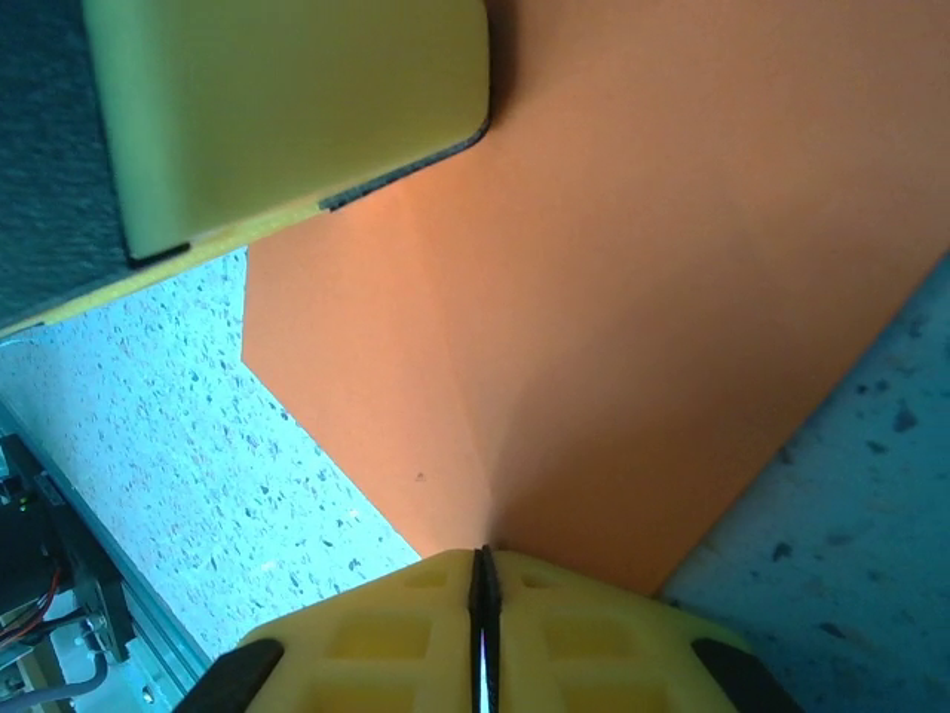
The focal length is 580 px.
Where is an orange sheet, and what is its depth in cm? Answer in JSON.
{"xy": [558, 340], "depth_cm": 7.2}
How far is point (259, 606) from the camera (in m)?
0.174
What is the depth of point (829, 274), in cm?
5.1
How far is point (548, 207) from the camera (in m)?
0.068
